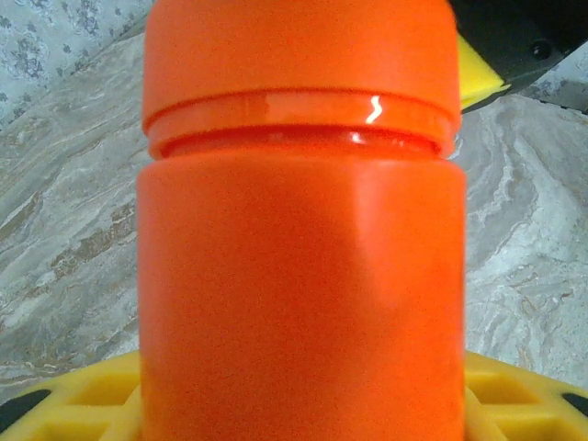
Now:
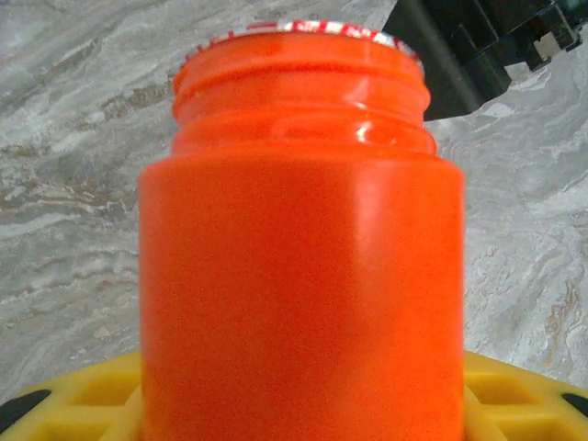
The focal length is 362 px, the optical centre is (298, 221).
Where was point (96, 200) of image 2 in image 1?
[58, 371]
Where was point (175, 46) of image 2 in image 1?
[116, 186]
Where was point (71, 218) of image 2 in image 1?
hidden
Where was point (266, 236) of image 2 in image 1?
moved
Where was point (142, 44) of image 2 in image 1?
[83, 190]
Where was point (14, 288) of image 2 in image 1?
out of view
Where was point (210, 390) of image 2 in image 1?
moved
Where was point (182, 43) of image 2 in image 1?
[122, 181]
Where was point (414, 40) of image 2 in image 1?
hidden
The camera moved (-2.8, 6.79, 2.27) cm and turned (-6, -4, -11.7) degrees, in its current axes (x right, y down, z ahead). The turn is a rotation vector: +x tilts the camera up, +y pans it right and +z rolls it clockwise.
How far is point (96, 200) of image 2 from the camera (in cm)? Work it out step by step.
Same point in image 1: (58, 371)
Lens distortion: small
Without the rotation = (58, 371) rotated by (6, 4, 11.7) degrees = (79, 278)
Parallax in y = 278 - 200 = 78 px
Pixels from centre = 278 - 221 = 57 px
Depth = (focal length × move down - pixels from centre × move ahead) / parallax = (362 × 6.79 - 57 × 2.27) / 78 = (2457.98 - 129.39) / 78 = 2328.59 / 78 = 29.9 cm
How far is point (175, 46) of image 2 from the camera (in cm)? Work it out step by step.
Same point in image 1: (116, 186)
Lens distortion: small
Without the rotation = (116, 186) rotated by (6, 4, 11.7) degrees = (158, 116)
Parallax in y = 116 - 46 = 70 px
Pixels from centre = 116 - 221 = -105 px
Depth = (focal length × move down - pixels from centre × move ahead) / parallax = (362 × 6.79 - (-105) × 2.27) / 70 = (2457.98 - (-238.35)) / 70 = 2696.33 / 70 = 38.5 cm
